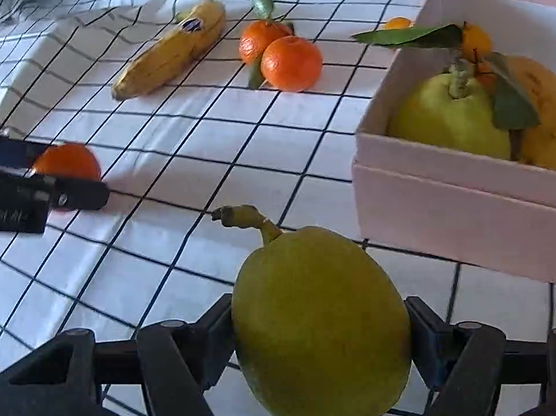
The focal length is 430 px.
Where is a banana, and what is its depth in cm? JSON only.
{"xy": [550, 113], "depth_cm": 20.8}
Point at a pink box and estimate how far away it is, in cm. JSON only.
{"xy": [547, 217], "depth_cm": 15.3}
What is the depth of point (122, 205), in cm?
25.7
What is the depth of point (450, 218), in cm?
17.8
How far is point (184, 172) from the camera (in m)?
0.268
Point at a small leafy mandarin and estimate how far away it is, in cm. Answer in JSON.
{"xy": [477, 39], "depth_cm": 27.5}
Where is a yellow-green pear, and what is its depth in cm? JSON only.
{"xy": [321, 327], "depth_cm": 10.2}
